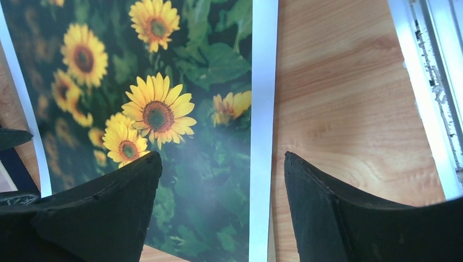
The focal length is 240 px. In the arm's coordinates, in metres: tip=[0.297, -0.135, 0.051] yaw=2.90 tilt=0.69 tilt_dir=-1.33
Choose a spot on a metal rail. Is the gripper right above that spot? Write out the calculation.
Metal rail: at (431, 82)
Going straight down, the gripper lands at: (237, 141)
Error right in the image ≈ 0.112 m
Error up in the image ≈ 0.046 m
Image right, in the arm's axes = (cos(yaw), sin(yaw)) = (cos(2.90), sin(2.90)) = (-0.971, 0.239)
Image up, in the arm's axes = (-sin(yaw), cos(yaw)) = (-0.239, -0.971)
Move = error right × image right + error up × image up = 0.112 × (-0.971, 0.239) + 0.046 × (-0.239, -0.971) = (-0.120, -0.018) m
Target = tip + move = (0.297, -0.135) + (-0.120, -0.018) = (0.177, -0.153) m
Distance to move = √((-0.120)² + (-0.018)²) = 0.121 m
Lined up (within 0.02 m)? 0.121 ≥ 0.02, so no
